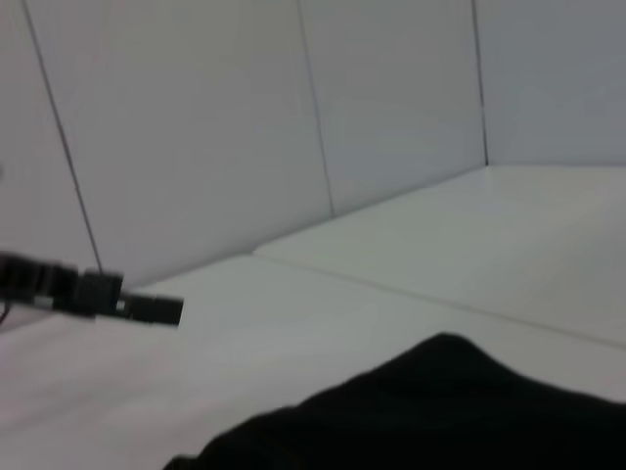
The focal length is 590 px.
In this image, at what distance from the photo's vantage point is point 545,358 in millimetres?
433

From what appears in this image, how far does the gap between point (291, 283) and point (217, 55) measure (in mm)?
344

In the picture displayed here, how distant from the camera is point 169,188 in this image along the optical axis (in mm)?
801

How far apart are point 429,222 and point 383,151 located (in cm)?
21.5

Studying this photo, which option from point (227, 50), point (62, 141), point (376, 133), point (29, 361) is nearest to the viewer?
point (29, 361)

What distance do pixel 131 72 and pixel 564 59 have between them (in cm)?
69.3

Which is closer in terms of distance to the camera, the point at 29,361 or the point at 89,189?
the point at 29,361

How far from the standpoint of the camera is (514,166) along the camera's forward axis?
113.6cm

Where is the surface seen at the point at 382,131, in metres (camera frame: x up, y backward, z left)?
(0.180, -1.016, -0.111)

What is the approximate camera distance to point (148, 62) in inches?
30.03

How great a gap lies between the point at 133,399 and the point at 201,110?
1.474ft

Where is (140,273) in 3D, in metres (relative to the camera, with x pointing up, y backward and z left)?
(-0.049, -0.792, 0.237)

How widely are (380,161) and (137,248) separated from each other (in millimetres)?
443

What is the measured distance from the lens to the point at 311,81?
91.4 cm

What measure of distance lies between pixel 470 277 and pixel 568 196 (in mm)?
341

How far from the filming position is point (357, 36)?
95.4 cm

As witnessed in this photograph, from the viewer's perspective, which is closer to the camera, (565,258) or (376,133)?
(565,258)

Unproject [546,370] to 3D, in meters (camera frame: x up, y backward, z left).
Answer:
(-0.093, -0.418, -0.159)

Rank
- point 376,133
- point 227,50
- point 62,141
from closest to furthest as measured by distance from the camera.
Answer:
1. point 62,141
2. point 227,50
3. point 376,133

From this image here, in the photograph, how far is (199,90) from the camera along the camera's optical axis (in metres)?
0.808

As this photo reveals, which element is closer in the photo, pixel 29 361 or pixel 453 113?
pixel 29 361

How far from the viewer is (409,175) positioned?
1.069 metres

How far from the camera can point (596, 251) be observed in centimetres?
63.4
